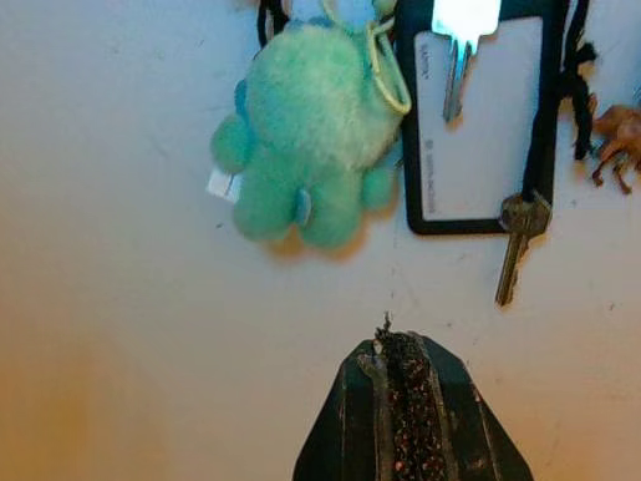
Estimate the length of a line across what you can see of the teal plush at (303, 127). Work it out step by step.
True size: about 7.9 cm
Edges: (224, 119), (397, 138)
Size in pixels = sqrt((397 - 224)^2 + (138 - 119)^2) = 174 px
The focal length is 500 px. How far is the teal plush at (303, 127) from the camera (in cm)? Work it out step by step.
Depth = focal length * true size / size in pixels = 500 * 7.9 / 174 = 22.7 cm
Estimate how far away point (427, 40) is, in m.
0.218
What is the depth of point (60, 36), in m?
0.271
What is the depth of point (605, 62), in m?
0.209
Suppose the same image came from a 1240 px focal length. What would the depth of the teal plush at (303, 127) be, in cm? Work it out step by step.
Depth = focal length * true size / size in pixels = 1240 * 7.9 / 174 = 56.3 cm
